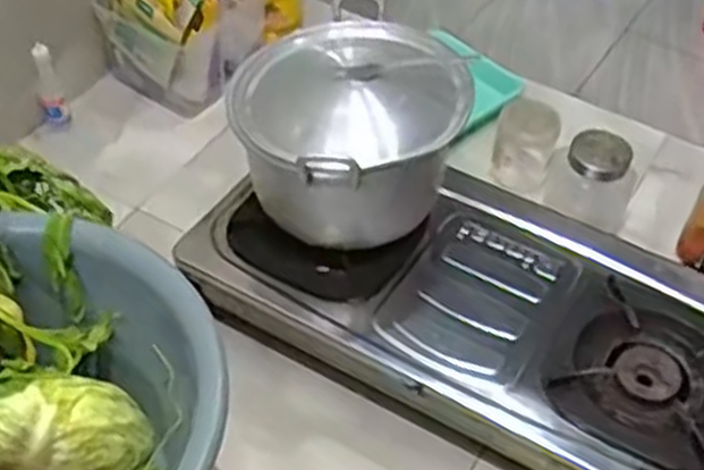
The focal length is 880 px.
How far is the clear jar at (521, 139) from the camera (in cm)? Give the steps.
Edges: (538, 100), (507, 189)
True span ≈ 13.8 cm
Span in pixels = sqrt((538 - 507)^2 + (189 - 100)^2) = 94 px
Depth = focal length * true span / span in pixels = 880 * 13.8 / 94 = 129.2 cm
